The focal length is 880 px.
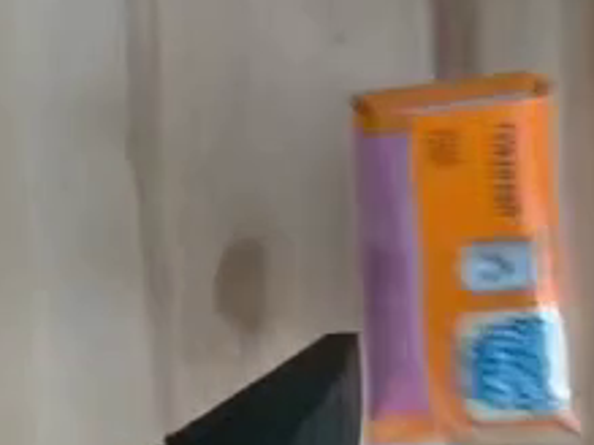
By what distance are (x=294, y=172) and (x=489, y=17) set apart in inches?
3.24

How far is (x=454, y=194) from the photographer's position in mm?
165

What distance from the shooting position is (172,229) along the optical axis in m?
0.300

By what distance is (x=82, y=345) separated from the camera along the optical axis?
11.99 inches

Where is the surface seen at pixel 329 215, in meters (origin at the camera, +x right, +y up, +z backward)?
(0.012, 0.002, -0.294)

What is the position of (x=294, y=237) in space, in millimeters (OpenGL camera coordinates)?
(0, -5, -295)

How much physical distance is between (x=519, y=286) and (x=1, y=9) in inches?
8.24

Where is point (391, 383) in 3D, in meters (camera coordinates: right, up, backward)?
(0.018, -0.031, -0.168)

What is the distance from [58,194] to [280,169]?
0.072m

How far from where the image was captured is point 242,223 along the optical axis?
0.975ft

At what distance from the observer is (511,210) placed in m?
0.163

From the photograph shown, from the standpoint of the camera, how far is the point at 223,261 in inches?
11.74

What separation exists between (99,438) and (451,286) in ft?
0.580

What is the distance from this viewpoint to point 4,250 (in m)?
0.306

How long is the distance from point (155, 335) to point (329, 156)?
0.267ft

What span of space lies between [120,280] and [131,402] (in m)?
0.040

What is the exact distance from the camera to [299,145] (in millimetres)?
294

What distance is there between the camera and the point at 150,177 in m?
0.300
